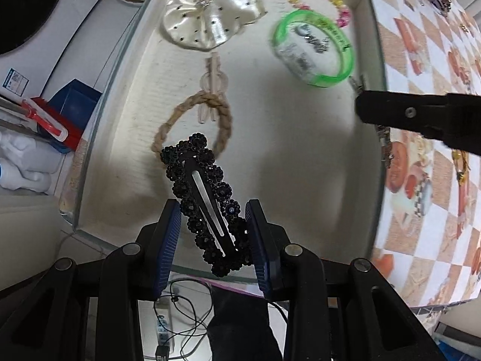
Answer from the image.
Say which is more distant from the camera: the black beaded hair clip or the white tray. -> white tray
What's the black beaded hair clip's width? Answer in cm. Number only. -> 2.7
